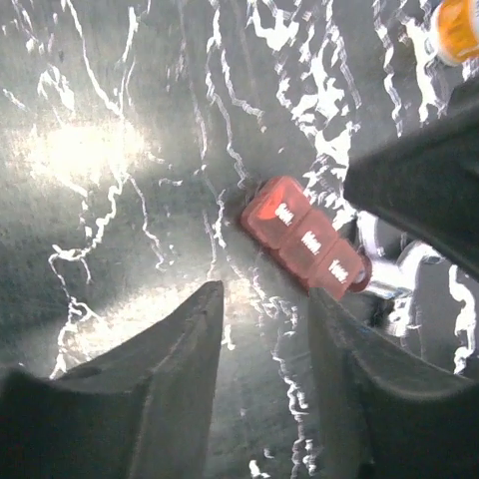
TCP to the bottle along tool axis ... 23 centimeters
